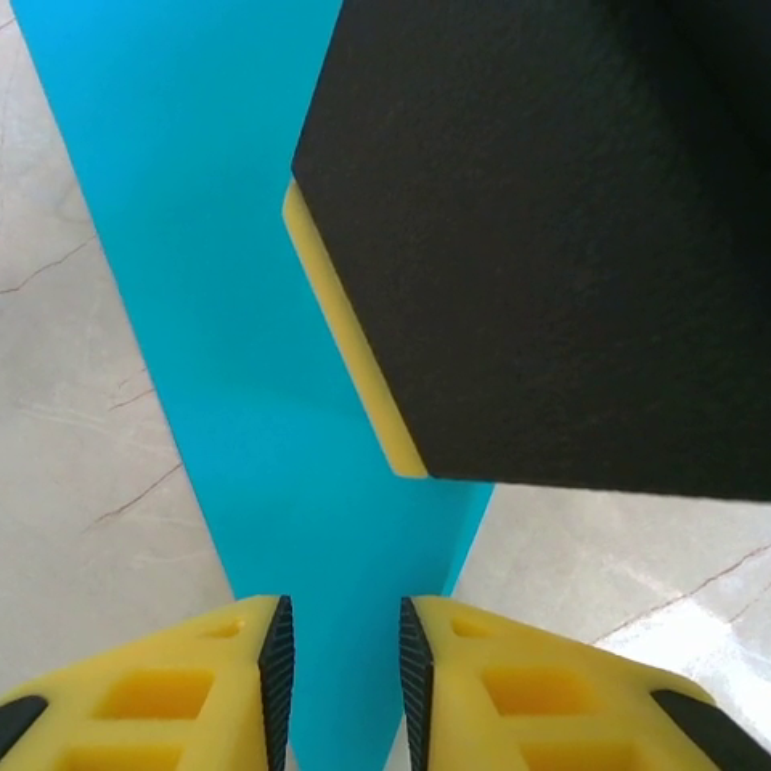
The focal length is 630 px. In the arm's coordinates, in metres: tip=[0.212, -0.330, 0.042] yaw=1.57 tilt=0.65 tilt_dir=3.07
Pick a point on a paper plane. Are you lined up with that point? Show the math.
Paper plane: pixel (206, 241)
Spot straight below the gripper: (337, 600)
Error right in the image ≈ -0.027 m
Error up in the image ≈ 0.070 m
Image right, in the arm's axes = (cos(yaw), sin(yaw)) = (cos(1.57), sin(1.57)) = (0.001, 1.000)
Image up, in the arm's axes = (-sin(yaw), cos(yaw)) = (-1.000, 0.001)
Move = error right × image right + error up × image up = -0.027 × (0.001, 1.000) + 0.070 × (-1.000, 0.001) = (-0.070, -0.027) m
Target = tip + move = (0.212, -0.330) + (-0.070, -0.027) = (0.142, -0.357) m
Distance to move = √((-0.070)² + (-0.027)²) = 0.075 m
Lined up (within 0.02 m)? 0.075 ≥ 0.02, so no
